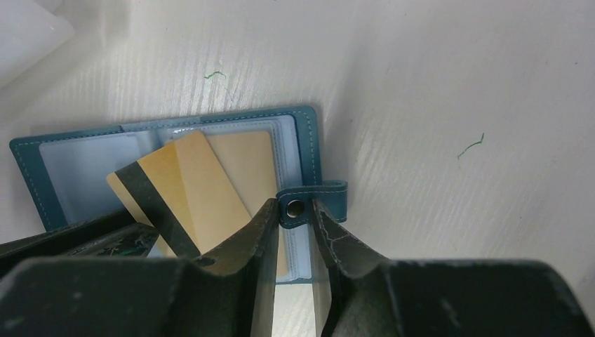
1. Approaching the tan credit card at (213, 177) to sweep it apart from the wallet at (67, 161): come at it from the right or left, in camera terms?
left
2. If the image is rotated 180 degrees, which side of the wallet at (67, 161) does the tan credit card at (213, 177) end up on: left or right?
left
